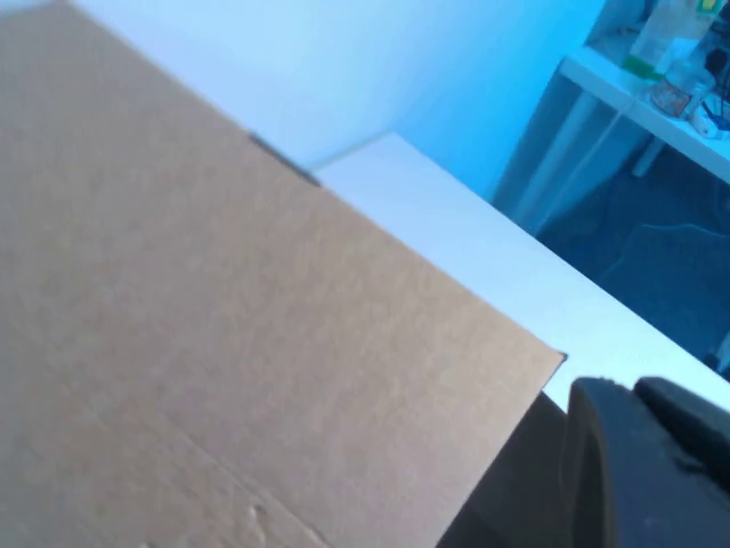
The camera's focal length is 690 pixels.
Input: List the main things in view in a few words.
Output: Brown cardboard, white surface, dark object at the lower right, small table with bottle and jar
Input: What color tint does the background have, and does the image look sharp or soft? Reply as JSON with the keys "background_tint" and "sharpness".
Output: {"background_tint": "blue", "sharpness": "soft"}
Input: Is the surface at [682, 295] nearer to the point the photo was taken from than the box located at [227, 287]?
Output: No.
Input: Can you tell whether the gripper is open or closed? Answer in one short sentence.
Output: No, too little of the gripper is visible to tell whether it is open or closed.
